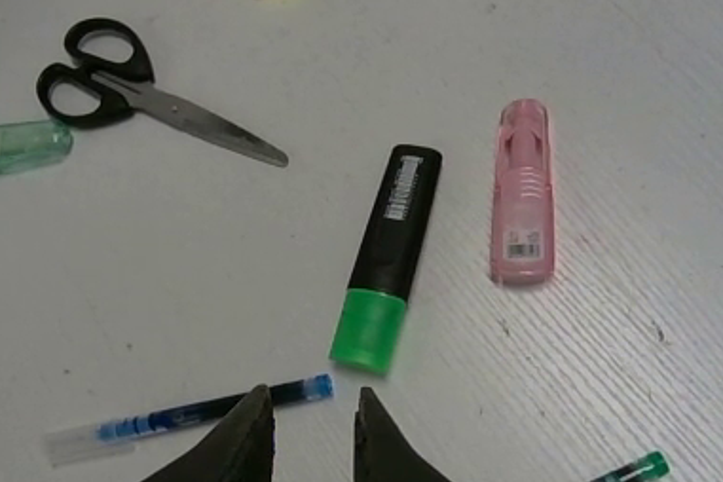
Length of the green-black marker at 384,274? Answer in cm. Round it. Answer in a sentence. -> The object referred to as the green-black marker at 384,274 is roughly 10 centimeters long.
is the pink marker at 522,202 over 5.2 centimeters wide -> Nope
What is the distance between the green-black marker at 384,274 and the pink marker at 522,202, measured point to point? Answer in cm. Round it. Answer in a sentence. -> The straight-line distance between the green-black marker at 384,274 and the pink marker at 522,202 is 7 centimeters.
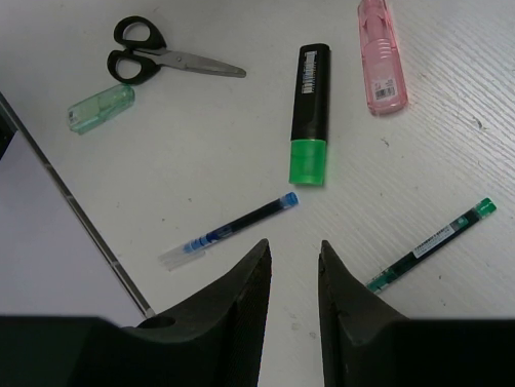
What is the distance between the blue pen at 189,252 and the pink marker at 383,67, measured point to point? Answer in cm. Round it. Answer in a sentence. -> The straight-line distance between the blue pen at 189,252 and the pink marker at 383,67 is 22 centimeters.
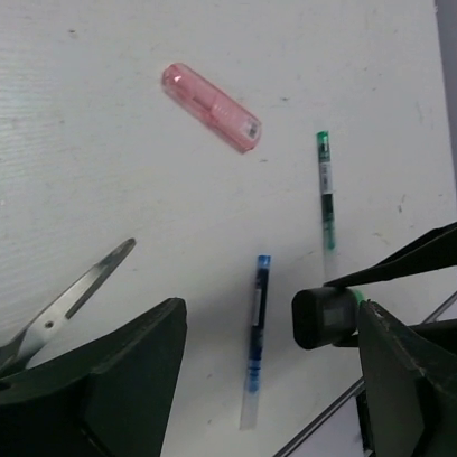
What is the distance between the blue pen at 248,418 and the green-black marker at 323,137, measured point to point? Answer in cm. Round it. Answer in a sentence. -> The straight-line distance between the blue pen at 248,418 and the green-black marker at 323,137 is 26 centimeters.
